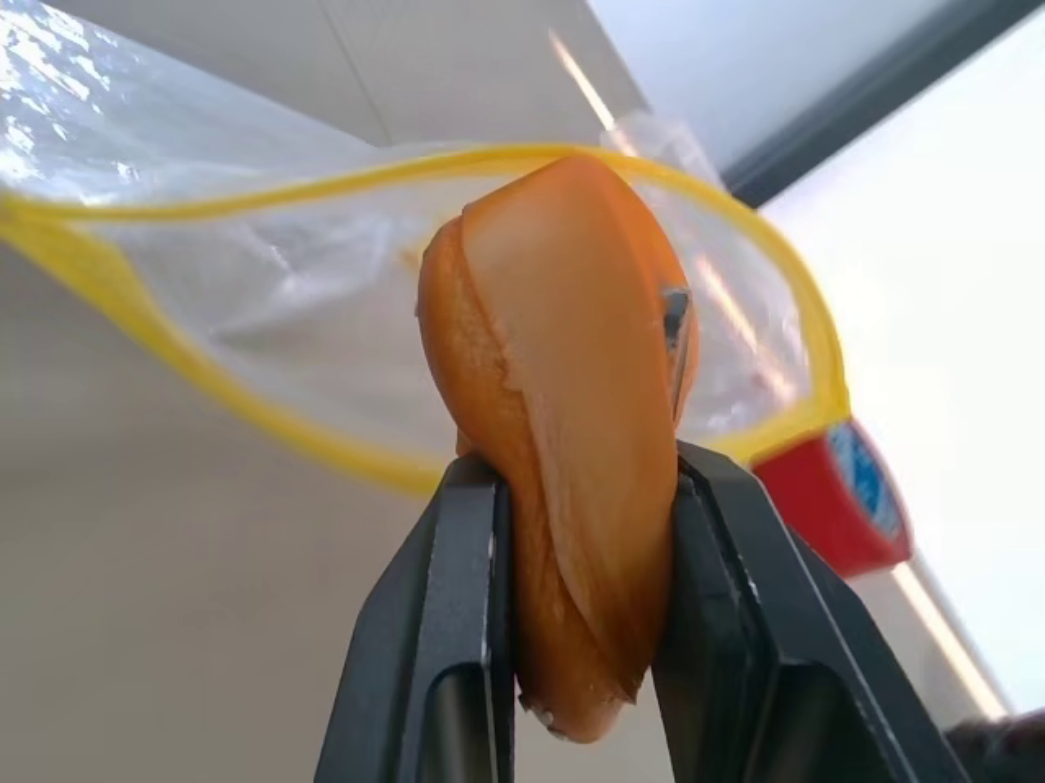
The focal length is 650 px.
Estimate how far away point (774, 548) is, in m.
0.062
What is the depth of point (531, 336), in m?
0.071
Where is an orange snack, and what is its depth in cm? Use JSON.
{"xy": [552, 278], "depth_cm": 7.3}
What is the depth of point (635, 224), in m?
0.078
